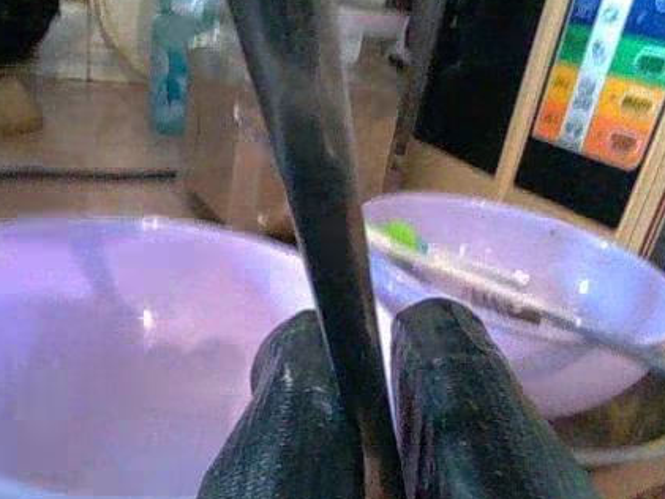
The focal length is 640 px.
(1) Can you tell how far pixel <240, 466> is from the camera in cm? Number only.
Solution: 6.2
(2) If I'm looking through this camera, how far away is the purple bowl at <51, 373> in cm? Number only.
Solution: 20.4
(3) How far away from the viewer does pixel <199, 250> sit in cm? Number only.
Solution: 22.6
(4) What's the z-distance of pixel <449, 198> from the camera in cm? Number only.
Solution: 33.7
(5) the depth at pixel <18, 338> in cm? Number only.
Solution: 19.9
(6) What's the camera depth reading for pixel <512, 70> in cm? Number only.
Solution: 38.0
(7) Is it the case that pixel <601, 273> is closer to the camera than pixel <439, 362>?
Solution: no
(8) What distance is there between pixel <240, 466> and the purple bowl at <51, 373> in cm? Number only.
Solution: 16.6
